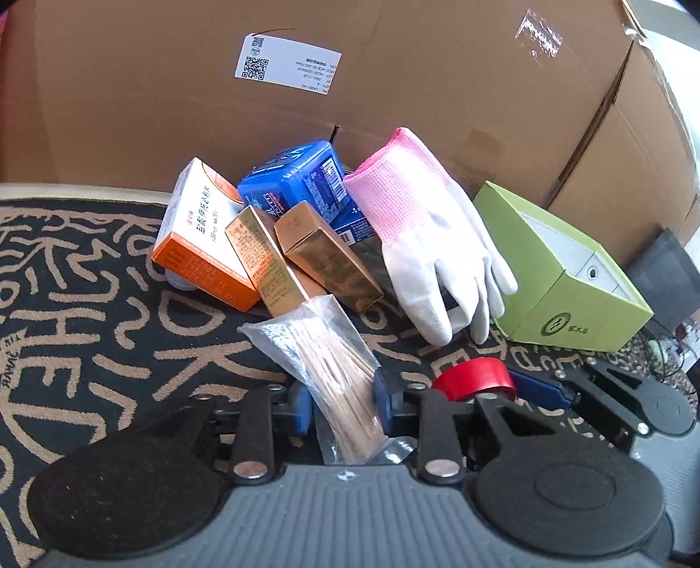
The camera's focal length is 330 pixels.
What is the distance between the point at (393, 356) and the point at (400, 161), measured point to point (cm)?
13.5 cm
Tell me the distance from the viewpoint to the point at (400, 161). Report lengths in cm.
21.4 cm
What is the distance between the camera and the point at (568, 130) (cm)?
32.1 cm
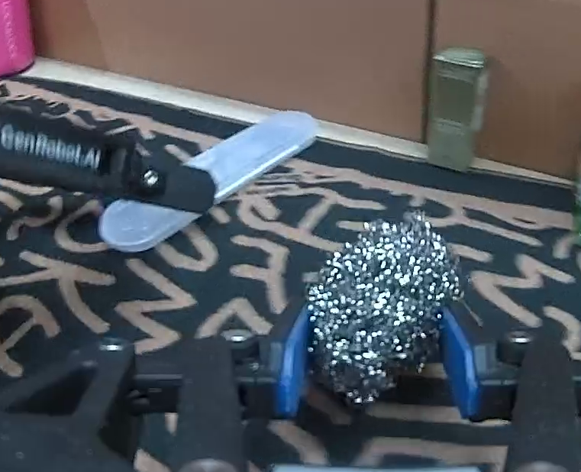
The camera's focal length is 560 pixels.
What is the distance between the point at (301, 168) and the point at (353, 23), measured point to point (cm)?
9.1 cm
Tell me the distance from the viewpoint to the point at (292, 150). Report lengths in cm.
32.5 cm
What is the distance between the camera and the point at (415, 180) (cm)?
30.1 cm
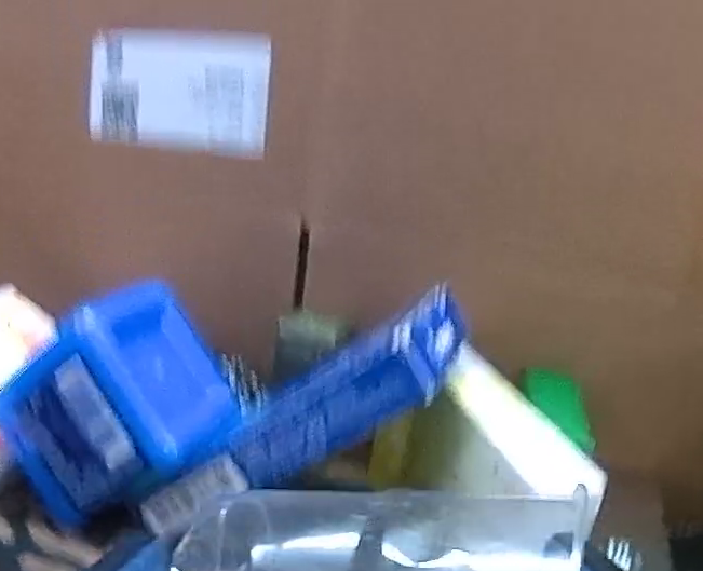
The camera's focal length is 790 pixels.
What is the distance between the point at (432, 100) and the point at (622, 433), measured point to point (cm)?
14.7 cm
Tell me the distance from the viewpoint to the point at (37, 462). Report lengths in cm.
23.8 cm
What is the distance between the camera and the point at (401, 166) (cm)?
29.4 cm
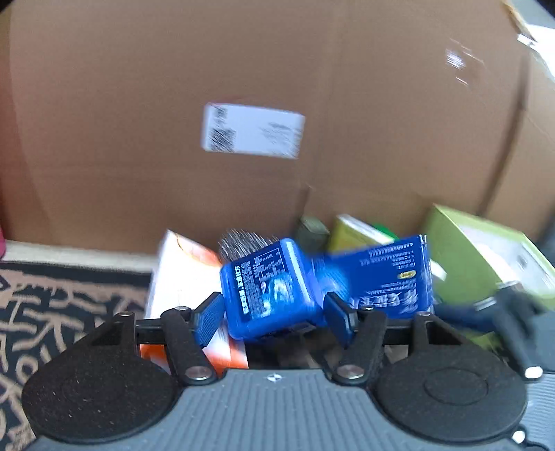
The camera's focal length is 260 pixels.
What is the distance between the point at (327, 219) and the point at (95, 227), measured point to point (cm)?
25.8 cm
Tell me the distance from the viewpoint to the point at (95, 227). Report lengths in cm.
22.8 cm
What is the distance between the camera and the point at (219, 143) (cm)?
21.7 cm
